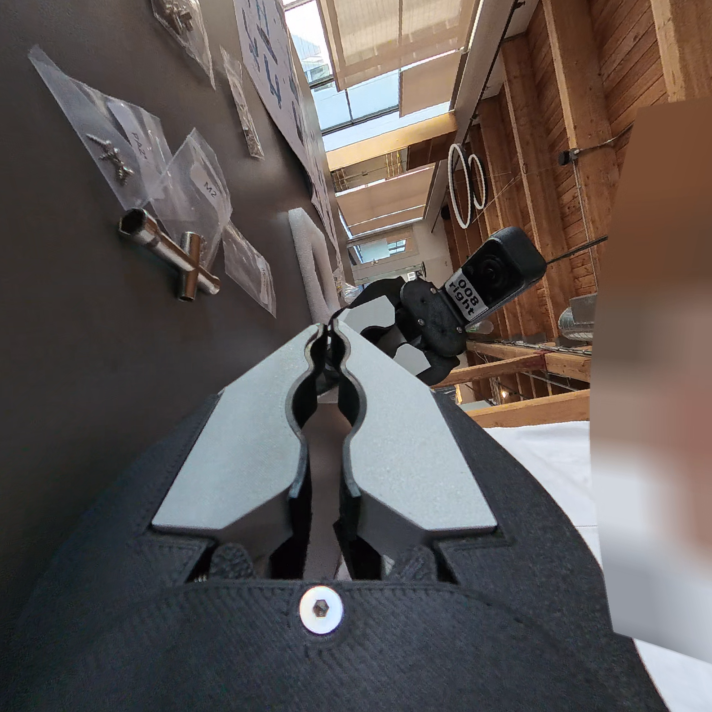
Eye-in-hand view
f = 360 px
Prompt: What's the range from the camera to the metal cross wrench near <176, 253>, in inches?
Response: 4.7

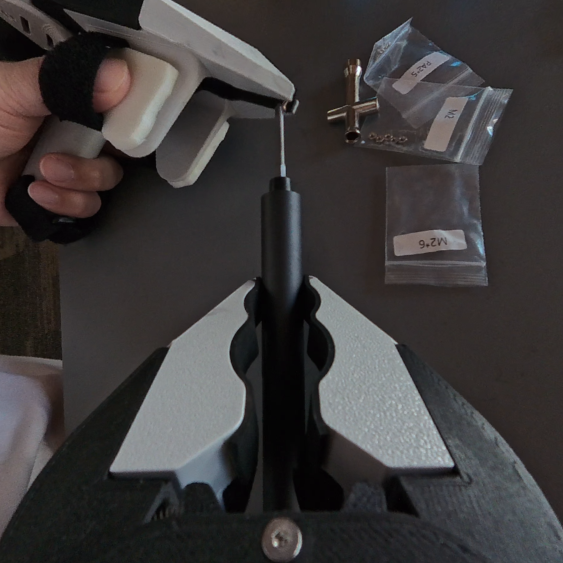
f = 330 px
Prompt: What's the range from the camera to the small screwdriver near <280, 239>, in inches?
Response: 4.8

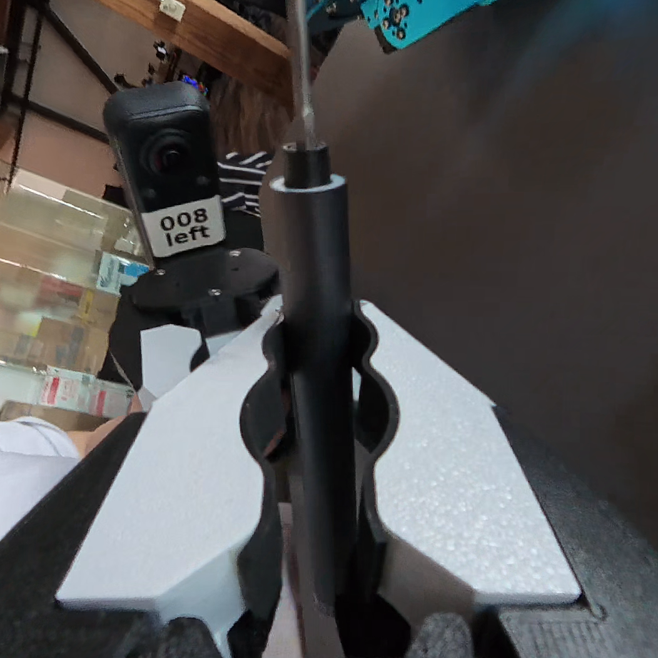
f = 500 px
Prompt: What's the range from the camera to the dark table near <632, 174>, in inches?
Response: 6.2

